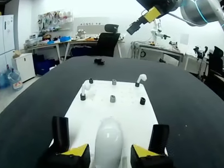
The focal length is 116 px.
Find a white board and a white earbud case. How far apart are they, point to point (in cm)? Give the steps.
White board: pixel (126, 112), depth ≈ 20.5 cm
White earbud case: pixel (109, 145), depth ≈ 8.6 cm
Offset across the image ≈ 3.1 cm
Depth offset = 20.5 − 8.6 = 11.9 cm
Distance = √(offset across the image² + depth offset²) = √(3.1² + 11.9²) = 12.3 cm
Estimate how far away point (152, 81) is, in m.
0.355
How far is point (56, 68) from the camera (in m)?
0.434
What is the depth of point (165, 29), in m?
2.297
